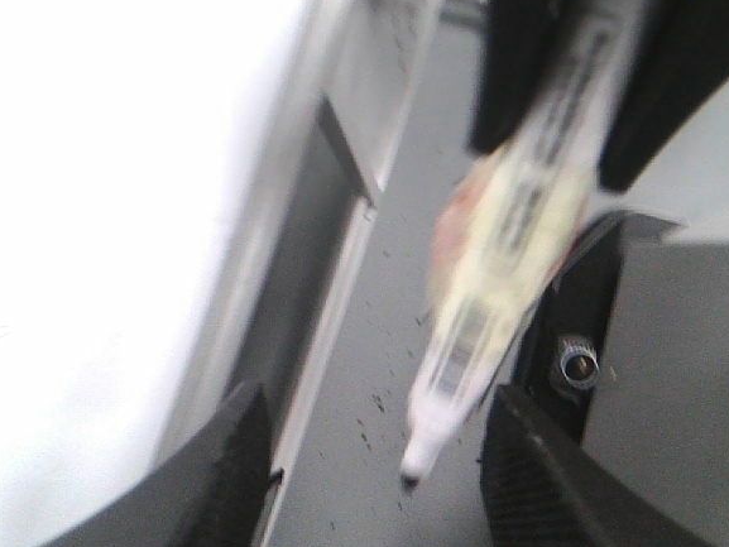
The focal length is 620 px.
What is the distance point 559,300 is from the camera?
94.0cm

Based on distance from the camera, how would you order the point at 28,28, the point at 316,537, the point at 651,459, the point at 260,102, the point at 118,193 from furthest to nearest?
the point at 316,537
the point at 651,459
the point at 260,102
the point at 118,193
the point at 28,28

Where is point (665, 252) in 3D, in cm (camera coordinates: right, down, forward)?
(36.1, -2.6, 74.5)

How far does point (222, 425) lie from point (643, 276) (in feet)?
2.574

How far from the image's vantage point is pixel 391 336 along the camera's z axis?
1.059m

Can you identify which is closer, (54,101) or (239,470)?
(239,470)

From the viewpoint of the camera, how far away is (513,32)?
0.277 ft

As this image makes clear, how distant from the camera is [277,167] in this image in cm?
26.1

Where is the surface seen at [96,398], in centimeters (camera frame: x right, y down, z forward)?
(-9.5, 4.4, 22.7)

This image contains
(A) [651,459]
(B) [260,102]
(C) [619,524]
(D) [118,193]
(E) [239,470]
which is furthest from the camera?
(A) [651,459]

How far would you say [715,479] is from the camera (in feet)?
1.869

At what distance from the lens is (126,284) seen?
0.744 feet

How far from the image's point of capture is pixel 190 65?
8.96 inches

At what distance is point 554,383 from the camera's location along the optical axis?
883mm

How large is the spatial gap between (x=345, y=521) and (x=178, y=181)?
2.937ft

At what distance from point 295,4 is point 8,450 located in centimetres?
19.6

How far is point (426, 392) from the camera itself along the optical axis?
12.6 cm

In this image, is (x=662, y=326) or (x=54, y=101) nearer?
(x=54, y=101)

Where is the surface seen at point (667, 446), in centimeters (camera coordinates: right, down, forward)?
(31.4, 17.9, 65.1)

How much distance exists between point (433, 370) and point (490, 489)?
0.084 feet

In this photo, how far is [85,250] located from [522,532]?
171 millimetres

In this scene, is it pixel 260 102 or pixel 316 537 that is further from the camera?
pixel 316 537

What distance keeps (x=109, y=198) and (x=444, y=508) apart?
0.913 m
